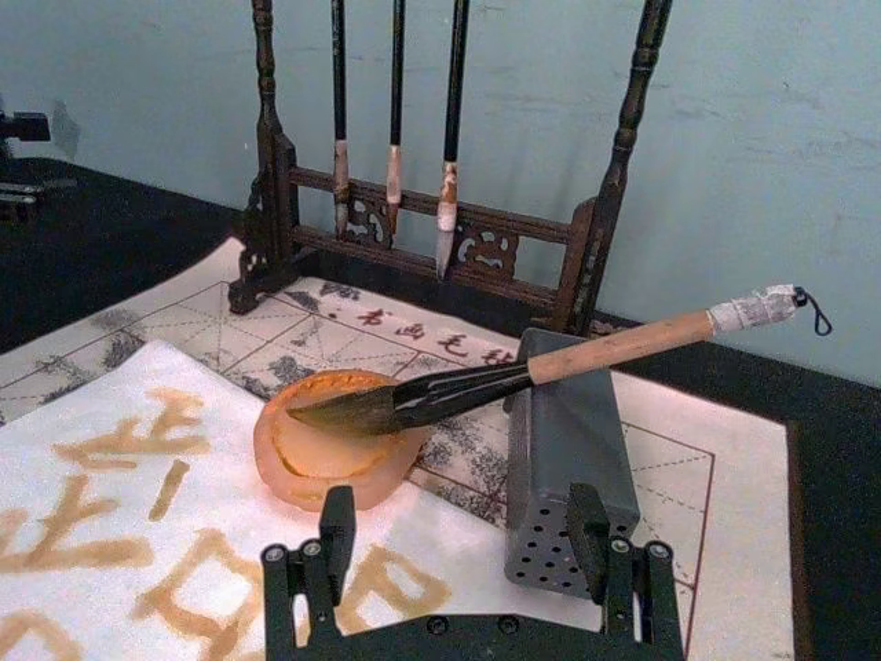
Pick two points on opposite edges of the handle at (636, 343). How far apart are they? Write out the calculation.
Physical size ≈ 11.2 cm
Opposite edges: (531, 373), (794, 298)
Size in the image = √((794 − 531)² + (373 − 298)²) = 273 px
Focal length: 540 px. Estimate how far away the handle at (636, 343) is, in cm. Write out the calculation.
Depth = focal length × physical size / size in the image = 540 × 11.2 / 273 = 22.2 cm
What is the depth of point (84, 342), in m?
0.386
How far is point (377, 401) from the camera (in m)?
0.285
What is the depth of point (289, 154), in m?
0.404
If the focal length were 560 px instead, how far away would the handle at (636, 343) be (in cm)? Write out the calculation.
Depth = focal length × physical size / size in the image = 560 × 11.2 / 273 = 23.0 cm
